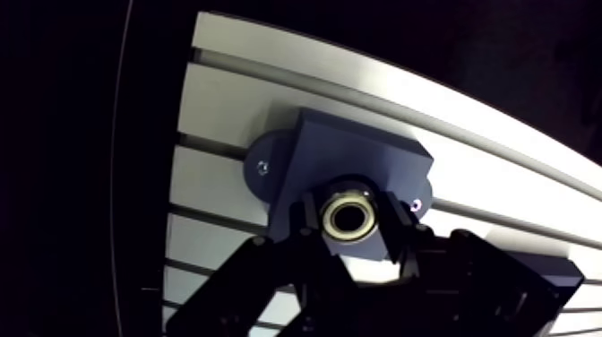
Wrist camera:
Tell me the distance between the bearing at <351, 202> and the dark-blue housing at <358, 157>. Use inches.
0.9 inches
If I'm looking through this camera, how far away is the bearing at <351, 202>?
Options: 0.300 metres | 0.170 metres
0.170 metres
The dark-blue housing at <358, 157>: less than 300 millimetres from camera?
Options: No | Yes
Yes
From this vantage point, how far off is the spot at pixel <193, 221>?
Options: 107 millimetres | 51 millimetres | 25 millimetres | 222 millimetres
222 millimetres
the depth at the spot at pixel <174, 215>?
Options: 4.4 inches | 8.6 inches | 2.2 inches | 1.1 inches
8.6 inches
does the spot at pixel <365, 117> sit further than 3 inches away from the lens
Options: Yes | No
Yes
